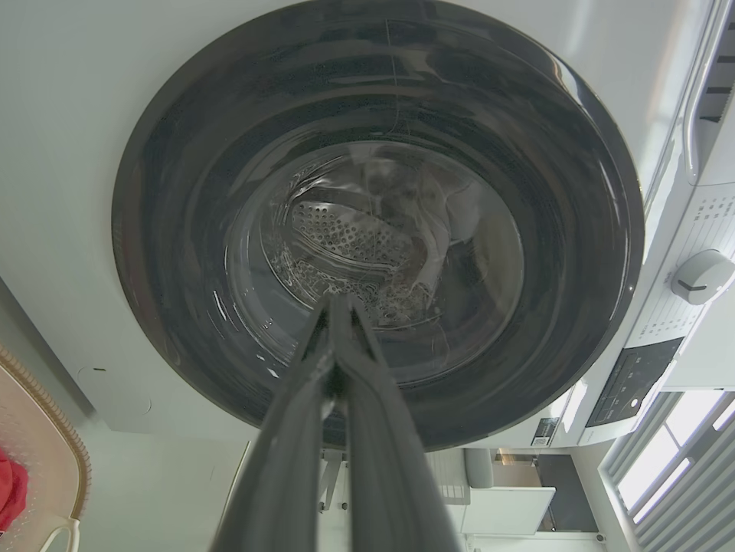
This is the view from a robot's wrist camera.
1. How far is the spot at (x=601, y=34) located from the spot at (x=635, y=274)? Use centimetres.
19.2 cm
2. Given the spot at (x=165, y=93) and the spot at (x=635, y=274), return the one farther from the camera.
the spot at (x=635, y=274)
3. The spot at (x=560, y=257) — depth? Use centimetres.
35.4 cm
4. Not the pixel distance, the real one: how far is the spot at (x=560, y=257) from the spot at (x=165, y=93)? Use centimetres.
36.7 cm
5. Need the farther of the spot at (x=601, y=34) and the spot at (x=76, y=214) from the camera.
the spot at (x=76, y=214)
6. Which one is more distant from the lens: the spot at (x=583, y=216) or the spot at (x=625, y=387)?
the spot at (x=625, y=387)
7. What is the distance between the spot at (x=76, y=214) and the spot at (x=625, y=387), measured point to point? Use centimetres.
68.8 cm
